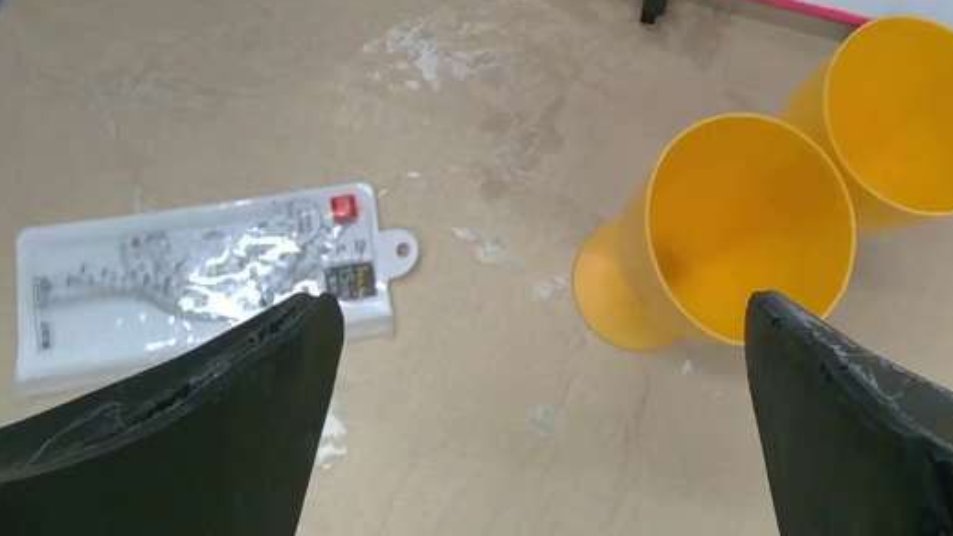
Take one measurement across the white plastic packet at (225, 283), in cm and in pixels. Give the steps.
True size: about 19.1 cm
Opposite edges: (19, 313), (415, 257)
Size in pixels = sqrt((415 - 19)^2 + (313 - 257)^2) = 400 px
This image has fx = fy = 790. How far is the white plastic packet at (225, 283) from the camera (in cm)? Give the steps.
Depth = focal length * true size / size in pixels = 790 * 19.1 / 400 = 37.7 cm
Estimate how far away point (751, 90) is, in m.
0.49
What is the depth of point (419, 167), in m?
0.44
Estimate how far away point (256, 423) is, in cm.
10.9
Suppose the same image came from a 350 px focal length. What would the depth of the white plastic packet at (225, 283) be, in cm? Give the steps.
Depth = focal length * true size / size in pixels = 350 * 19.1 / 400 = 16.7 cm
